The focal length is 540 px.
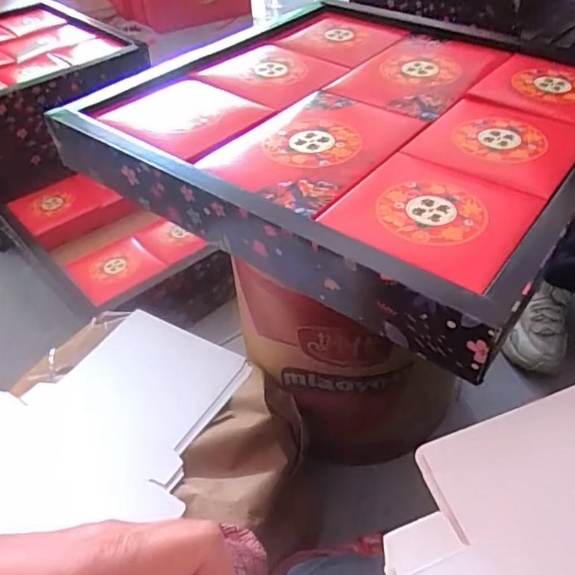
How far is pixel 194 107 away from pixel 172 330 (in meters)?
0.32

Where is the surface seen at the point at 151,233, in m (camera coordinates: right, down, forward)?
(-0.248, -0.099, 0.995)

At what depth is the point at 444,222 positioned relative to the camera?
375 millimetres

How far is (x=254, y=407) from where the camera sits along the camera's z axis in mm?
629

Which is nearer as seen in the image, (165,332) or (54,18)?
(165,332)

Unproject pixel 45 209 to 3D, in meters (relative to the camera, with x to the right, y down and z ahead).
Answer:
(-0.462, -0.150, 1.052)

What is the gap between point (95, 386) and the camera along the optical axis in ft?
2.26

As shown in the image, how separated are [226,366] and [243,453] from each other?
0.12m

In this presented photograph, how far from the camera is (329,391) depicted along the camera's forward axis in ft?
2.07

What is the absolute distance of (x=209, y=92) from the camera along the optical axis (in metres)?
0.55

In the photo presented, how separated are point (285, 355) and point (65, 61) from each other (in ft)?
3.12

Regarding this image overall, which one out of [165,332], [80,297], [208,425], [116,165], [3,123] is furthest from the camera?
[3,123]

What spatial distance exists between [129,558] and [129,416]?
45.3 centimetres

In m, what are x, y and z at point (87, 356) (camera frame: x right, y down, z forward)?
(-0.256, 0.088, 0.710)

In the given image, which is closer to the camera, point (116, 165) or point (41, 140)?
point (116, 165)

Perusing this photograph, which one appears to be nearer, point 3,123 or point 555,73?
point 555,73

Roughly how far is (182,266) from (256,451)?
1.299ft

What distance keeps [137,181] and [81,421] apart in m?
0.34

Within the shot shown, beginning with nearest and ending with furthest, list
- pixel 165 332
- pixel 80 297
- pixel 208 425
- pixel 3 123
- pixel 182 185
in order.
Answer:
pixel 182 185
pixel 208 425
pixel 165 332
pixel 80 297
pixel 3 123

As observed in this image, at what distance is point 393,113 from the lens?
0.51m

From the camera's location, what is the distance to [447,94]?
533mm

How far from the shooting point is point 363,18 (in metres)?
0.72

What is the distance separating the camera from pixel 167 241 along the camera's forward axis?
0.98 metres
